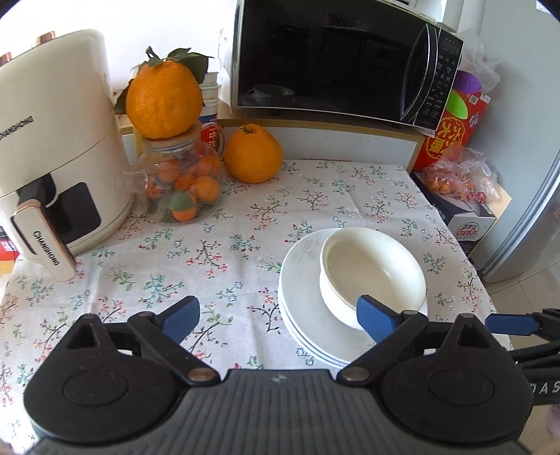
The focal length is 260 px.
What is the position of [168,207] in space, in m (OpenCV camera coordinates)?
(-0.151, -0.042, 0.336)

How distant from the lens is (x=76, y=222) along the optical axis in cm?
26.3

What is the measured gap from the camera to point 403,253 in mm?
264

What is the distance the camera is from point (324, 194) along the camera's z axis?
0.450 m

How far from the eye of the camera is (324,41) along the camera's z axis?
0.336 meters

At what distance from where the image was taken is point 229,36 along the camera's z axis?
33.7 centimetres

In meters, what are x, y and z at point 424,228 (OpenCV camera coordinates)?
(0.265, -0.015, 0.418)

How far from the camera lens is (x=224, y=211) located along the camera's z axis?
1.255ft

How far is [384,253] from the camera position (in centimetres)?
27.5

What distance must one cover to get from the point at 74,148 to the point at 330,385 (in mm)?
322

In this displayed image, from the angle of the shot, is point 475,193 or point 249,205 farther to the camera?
point 475,193

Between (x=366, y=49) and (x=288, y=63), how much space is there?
0.487 ft

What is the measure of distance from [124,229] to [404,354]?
382 mm

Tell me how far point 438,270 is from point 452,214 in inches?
14.38

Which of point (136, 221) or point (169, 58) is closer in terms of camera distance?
point (169, 58)

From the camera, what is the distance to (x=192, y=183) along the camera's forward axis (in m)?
0.348

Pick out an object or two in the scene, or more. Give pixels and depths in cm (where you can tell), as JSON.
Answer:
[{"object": "white air fryer", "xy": [52, 147]}, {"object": "microwave", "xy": [335, 59], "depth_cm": 36.4}]

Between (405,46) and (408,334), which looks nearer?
(408,334)
